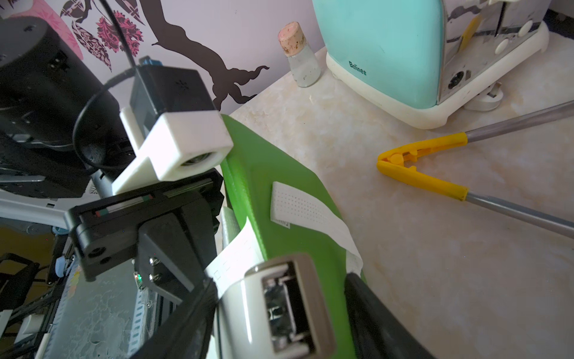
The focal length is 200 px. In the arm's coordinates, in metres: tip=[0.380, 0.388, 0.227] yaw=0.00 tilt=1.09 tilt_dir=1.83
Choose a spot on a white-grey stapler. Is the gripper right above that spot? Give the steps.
White-grey stapler: pixel (279, 310)
Going straight down, the gripper lands at: (353, 303)
Offset right in the picture: about 0.015 m (as if seen from straight overhead; perspective puts the point's pixel left of the landing spot)
Offset up in the picture: about -0.009 m
Picture right, in the arm's axes = (cos(yaw), sin(yaw)) = (cos(0.00), sin(0.00)) = (1.000, 0.000)
Picture up, in the arm's axes = (-sin(yaw), cos(yaw)) = (0.000, 1.000)
Move = offset right * picture right + offset up * picture up = 0.015 * (1.000, 0.000) + (-0.009) * (0.000, 1.000) = (0.015, -0.009) m
New position = tip + move = (0.380, 0.388) + (0.015, -0.009) = (0.395, 0.379) m
Distance to move = sqrt(0.015^2 + (-0.009)^2) = 0.017 m
Lined up (within 0.02 m)? 0.017 < 0.02, so yes
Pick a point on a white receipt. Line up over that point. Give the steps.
White receipt: pixel (236, 251)
Going straight down, the gripper lands at: (353, 303)
Offset right in the picture: about -0.015 m
Offset up in the picture: about 0.013 m
Picture right, in the arm's axes = (cos(yaw), sin(yaw)) = (cos(0.00), sin(0.00)) = (1.000, 0.000)
Picture up, in the arm's axes = (-sin(yaw), cos(yaw)) = (0.000, 1.000)
Move = offset right * picture right + offset up * picture up = -0.015 * (1.000, 0.000) + 0.013 * (0.000, 1.000) = (-0.015, 0.013) m
New position = tip + move = (0.380, 0.388) + (-0.015, 0.013) = (0.365, 0.401) m
Distance to move = sqrt((-0.015)^2 + 0.013^2) = 0.01985 m
Lined up already (within 0.02 m)? 0.01985 < 0.02, so yes
